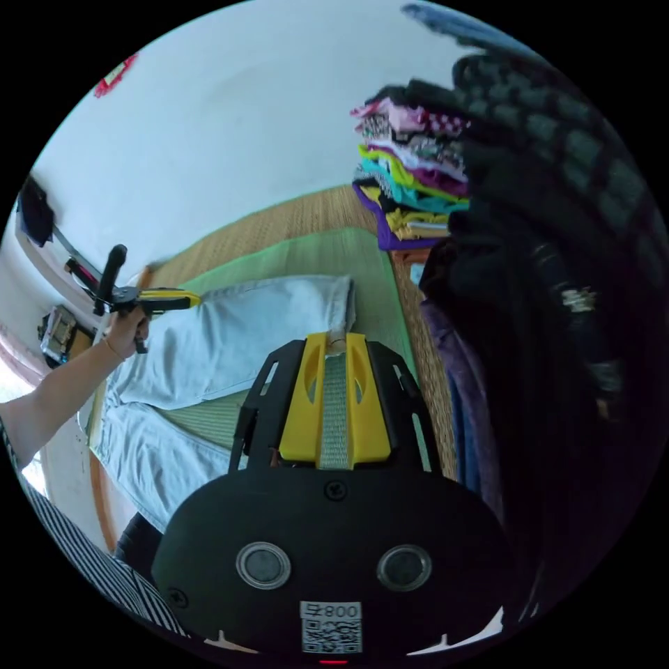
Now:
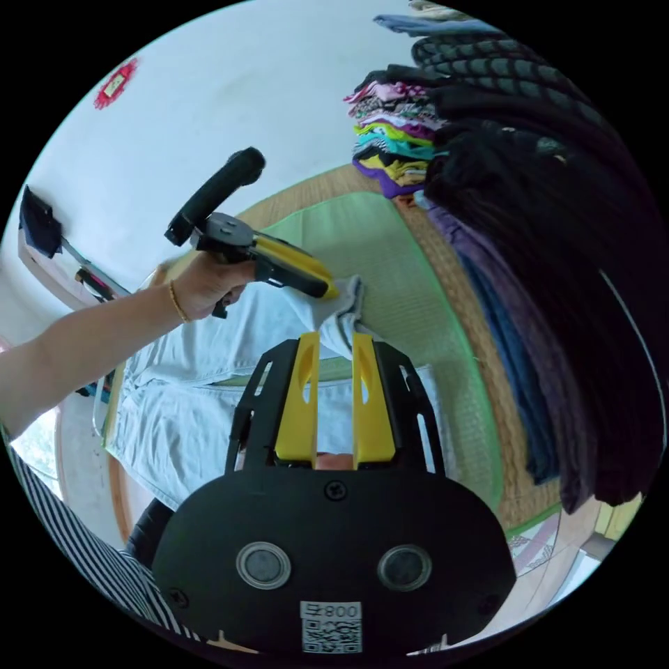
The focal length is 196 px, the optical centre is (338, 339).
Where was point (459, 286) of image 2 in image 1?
[437, 384]
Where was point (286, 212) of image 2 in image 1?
[274, 237]
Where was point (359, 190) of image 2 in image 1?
[354, 224]
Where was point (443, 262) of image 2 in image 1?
[425, 347]
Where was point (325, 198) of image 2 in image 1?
[316, 229]
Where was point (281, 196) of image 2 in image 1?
[272, 212]
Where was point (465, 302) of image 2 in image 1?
[438, 404]
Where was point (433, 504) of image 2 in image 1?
on the gripper
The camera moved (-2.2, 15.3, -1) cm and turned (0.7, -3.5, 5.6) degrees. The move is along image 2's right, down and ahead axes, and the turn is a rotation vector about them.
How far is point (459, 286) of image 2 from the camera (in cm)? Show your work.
Same point in image 1: (437, 384)
Lens distortion: too large to triangulate
Depth by eye ≈ 29.6 cm
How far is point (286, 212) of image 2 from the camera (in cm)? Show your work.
Same point in image 1: (274, 237)
Lens distortion: too large to triangulate
Depth by eye ≈ 61.8 cm
